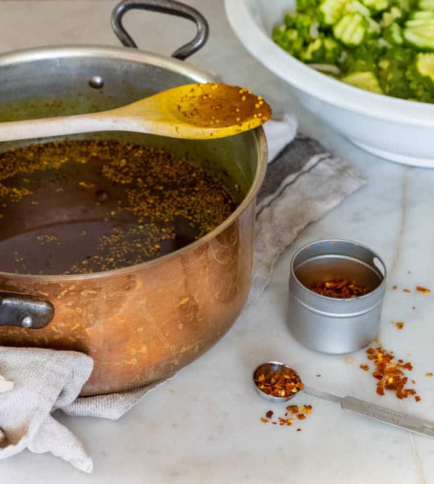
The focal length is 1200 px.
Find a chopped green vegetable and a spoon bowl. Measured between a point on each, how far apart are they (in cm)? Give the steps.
Chopped green vegetable: pixel (364, 81), depth: about 92.1 cm
Spoon bowl: pixel (271, 370), depth: about 77.8 cm
Gap across the image: about 22.0 cm
Depth gap = 92.1 - 77.8 = 14.3 cm
Total distance = sqrt(gap across the image^2 + depth gap^2) = sqrt(22.0^2 + 14.3^2) = 26.2 cm
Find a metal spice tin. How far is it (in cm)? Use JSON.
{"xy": [333, 311], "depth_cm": 76.2}
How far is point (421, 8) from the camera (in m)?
0.952
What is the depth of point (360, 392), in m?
0.771
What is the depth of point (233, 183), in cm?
89.8
